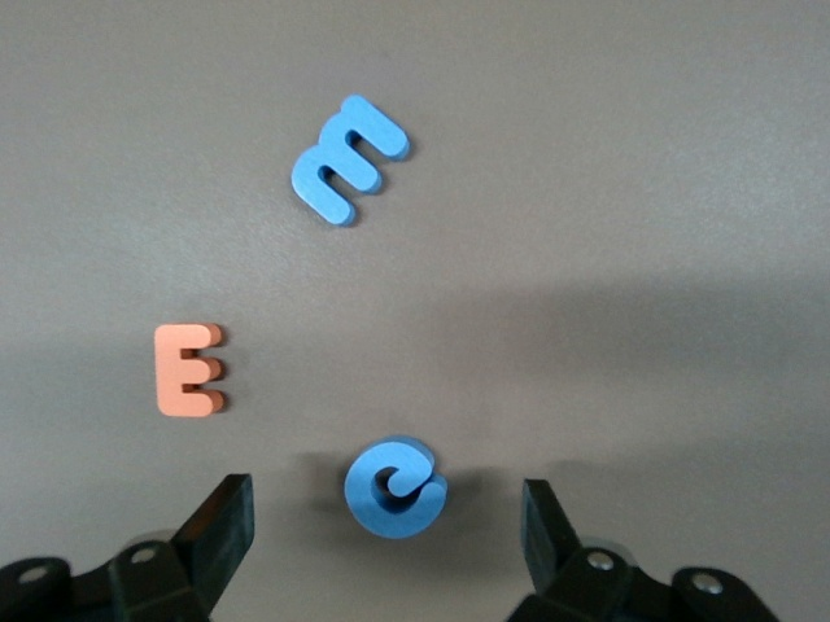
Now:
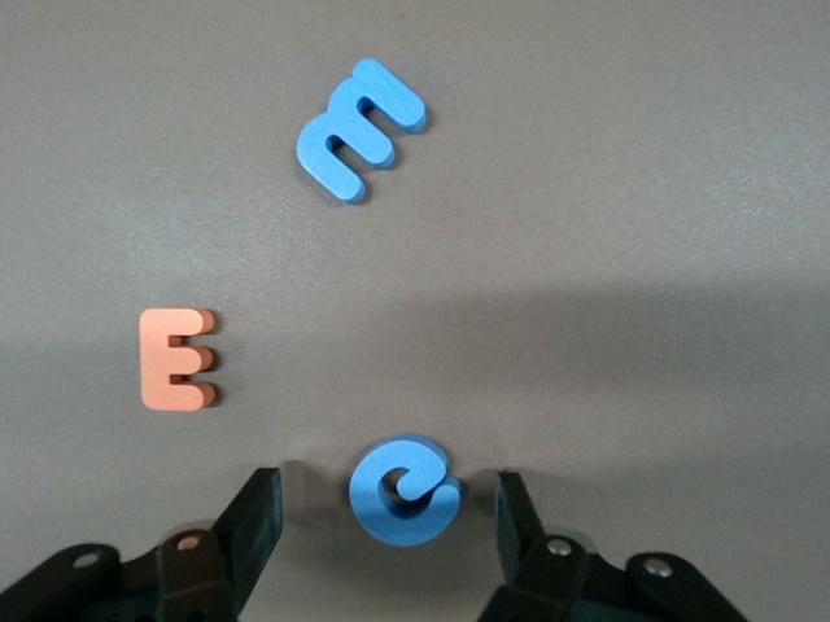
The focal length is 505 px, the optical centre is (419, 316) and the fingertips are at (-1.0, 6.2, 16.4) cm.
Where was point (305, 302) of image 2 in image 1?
[303, 317]
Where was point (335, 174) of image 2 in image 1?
[327, 201]
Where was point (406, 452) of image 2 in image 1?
[396, 453]
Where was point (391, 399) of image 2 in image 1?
[382, 404]
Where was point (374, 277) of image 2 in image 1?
[364, 293]
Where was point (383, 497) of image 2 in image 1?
[375, 493]
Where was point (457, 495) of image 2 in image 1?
[442, 492]
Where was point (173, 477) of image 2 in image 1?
[187, 476]
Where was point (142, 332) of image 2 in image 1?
[156, 346]
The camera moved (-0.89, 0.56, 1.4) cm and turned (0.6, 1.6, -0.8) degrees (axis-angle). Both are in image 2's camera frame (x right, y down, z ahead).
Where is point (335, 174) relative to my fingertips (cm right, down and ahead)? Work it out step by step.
In image 1: (327, 201)
Lens distortion: small
With the camera's turn undone = (327, 201) rotated by (-0.6, -1.6, 0.8) degrees = (314, 205)
Disparity in y = 205 - 174 = 31 px
Pixels from centre = 205 - 316 = -111 px
Depth = (focal length * move down - pixels from centre * move ahead) / disparity = (505 * 0.56 - (-111) * 1.4) / 31 = (282.8 - (-155.4)) / 31 = 438.2 / 31 = 14.1 cm
Right of the camera = (x - centre x) * depth / focal length = (335 - 419) * 14.1 / 505 = -2.3 cm
Down from the camera = (y - centre y) * depth / focal length = (174 - 316) * 14.1 / 505 = -4.0 cm
Offset = (right, down, depth) - fingertips = (-2.3, -4.0, 14.1) - (-1.0, 6.2, 16.4) = (-1.3, -10.2, -2.3) cm
Between the fingers? no
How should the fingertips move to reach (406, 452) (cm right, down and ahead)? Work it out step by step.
In image 1: (396, 453)
Lens distortion: small
With the camera's turn undone = (396, 453) rotated by (-0.6, -1.6, 0.8) degrees = (380, 459)
Disparity in x = 380 - 406 = -26 px
Pixels from centre = 380 - 419 = -39 px
Depth = (focal length * move right - pixels from centre * move ahead) / disparity = (505 * (-0.89) - (-39) * 1.4) / (-26) = (-449.45 - (-54.6)) / (-26) = -394.85 / (-26) = 15.2 cm
Right of the camera = (x - centre x) * depth / focal length = (406 - 419) * 15.2 / 505 = -0.4 cm
Down from the camera = (y - centre y) * depth / focal length = (452 - 316) * 15.2 / 505 = 4.1 cm
Offset = (right, down, depth) - fingertips = (-0.4, 4.1, 15.2) - (-1.0, 6.2, 16.4) = (0.6, -2.1, -1.2) cm
Between the fingers? no
